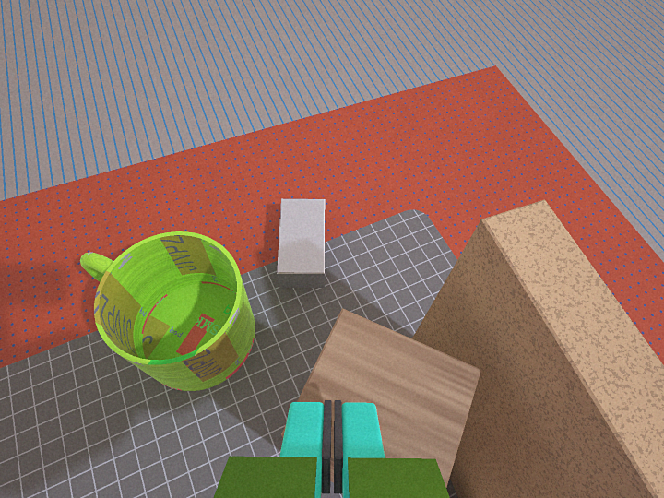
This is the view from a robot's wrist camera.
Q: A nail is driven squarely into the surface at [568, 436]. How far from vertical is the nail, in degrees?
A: 90
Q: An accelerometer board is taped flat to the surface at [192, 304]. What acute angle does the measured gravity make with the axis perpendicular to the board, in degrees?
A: 0
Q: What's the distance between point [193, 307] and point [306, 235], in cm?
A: 10.0
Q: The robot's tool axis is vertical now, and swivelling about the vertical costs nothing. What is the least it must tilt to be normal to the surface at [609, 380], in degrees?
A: 0
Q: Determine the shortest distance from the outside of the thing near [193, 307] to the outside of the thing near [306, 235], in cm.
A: 2.6
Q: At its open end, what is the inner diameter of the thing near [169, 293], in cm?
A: 7.9
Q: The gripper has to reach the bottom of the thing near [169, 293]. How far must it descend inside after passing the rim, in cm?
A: 7.0
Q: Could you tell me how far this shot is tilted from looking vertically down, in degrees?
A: 29
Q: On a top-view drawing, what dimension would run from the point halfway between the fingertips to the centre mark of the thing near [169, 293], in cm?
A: 12.5
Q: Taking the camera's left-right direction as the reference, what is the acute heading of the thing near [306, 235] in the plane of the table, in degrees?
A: 90
